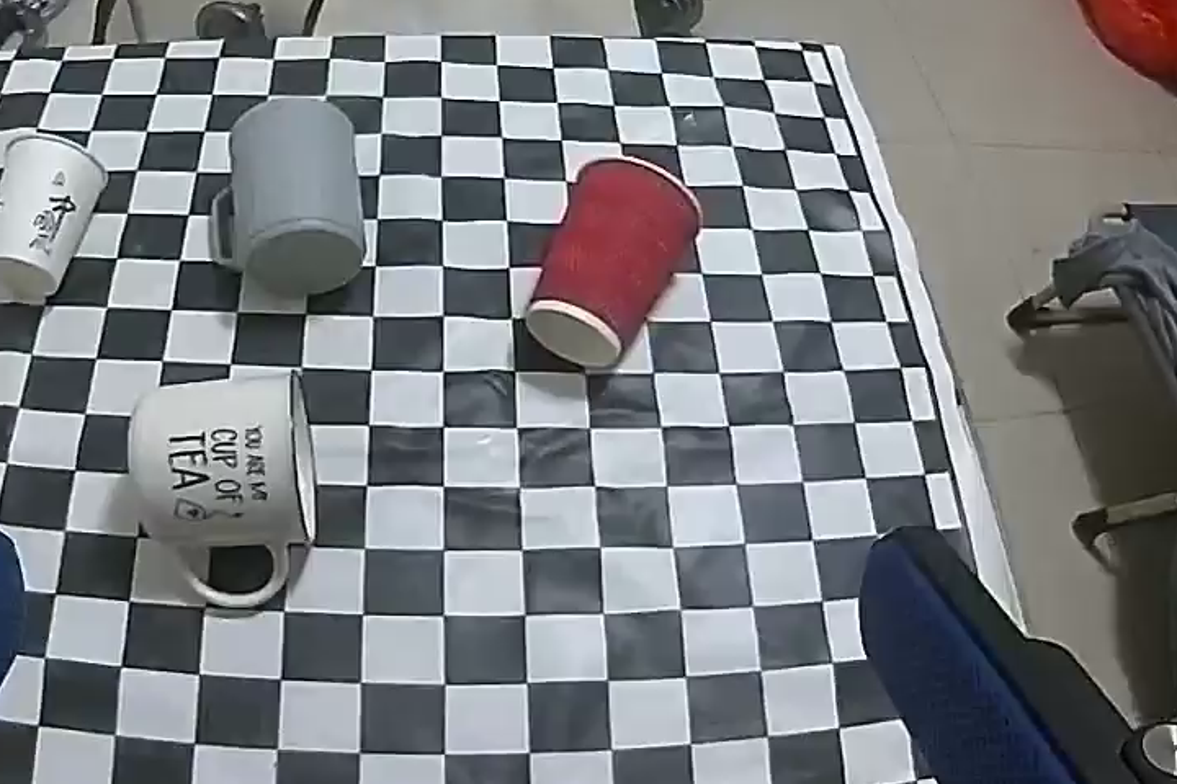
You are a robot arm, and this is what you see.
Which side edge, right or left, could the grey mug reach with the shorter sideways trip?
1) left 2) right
1) left
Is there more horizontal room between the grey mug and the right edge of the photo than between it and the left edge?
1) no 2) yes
2) yes
